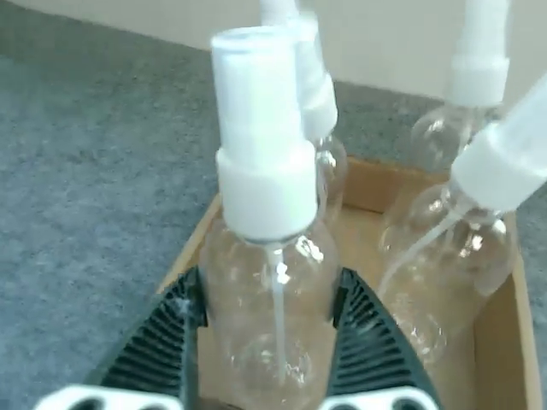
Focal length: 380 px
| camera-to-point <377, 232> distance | 24.4 centimeters. |
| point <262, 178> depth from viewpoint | 7.9 centimeters. |
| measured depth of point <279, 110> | 7.4 centimeters. |
